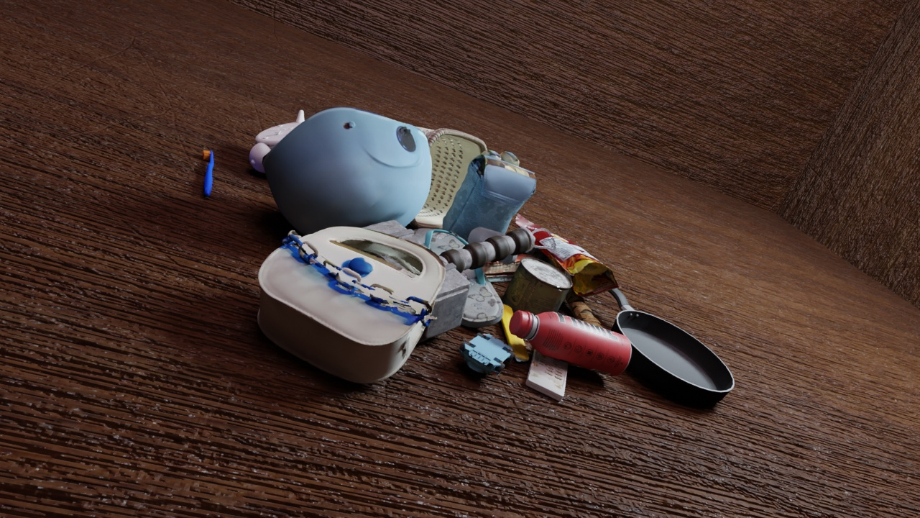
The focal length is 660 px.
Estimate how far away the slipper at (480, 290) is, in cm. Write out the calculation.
Opposite edges: (476, 228), (476, 328)
Physical span parallel to the image plane ≈ 15.4 cm
Span in the image = 328 - 228 = 100 px
Distance = focal length · physical span / span in the image = 660 · 15.4 / 100 = 101.6 cm
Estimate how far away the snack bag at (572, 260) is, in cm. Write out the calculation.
Opposite edges: (515, 216), (608, 290)
Physical span parallel to the image plane ≈ 21.2 cm
Span in the image = √((608 - 515)² + (290 - 216)²) = 119 px
Distance = focal length · physical span / span in the image = 660 · 21.2 / 119 = 117.6 cm
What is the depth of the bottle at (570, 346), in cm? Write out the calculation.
Opposite edges: (510, 320), (630, 360)
Physical span parallel to the image plane ≈ 17.6 cm
Span in the image = √((630 - 510)² + (360 - 320)²) = 126 px
Distance = focal length · physical span / span in the image = 660 · 17.6 / 126 = 92.2 cm
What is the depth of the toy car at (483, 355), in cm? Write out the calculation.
Opposite edges: (461, 352), (513, 352)
Physical span parallel to the image plane ≈ 6.7 cm
Span in the image = 513 - 461 = 52 px
Distance = focal length · physical span / span in the image = 660 · 6.7 / 52 = 85.0 cm
